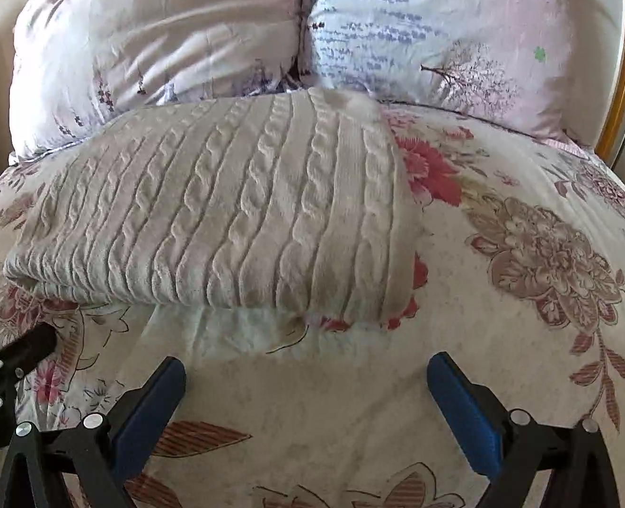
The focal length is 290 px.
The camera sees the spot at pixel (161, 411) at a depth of 80 mm.
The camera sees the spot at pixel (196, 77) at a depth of 277 mm.
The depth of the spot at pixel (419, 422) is 95 mm.
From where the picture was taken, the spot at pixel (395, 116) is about 303 mm away.
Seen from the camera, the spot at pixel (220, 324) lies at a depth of 124 mm.
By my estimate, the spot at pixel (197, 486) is 76 mm from the camera.
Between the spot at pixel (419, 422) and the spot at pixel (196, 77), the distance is 373 mm.
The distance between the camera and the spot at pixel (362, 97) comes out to 200 mm.
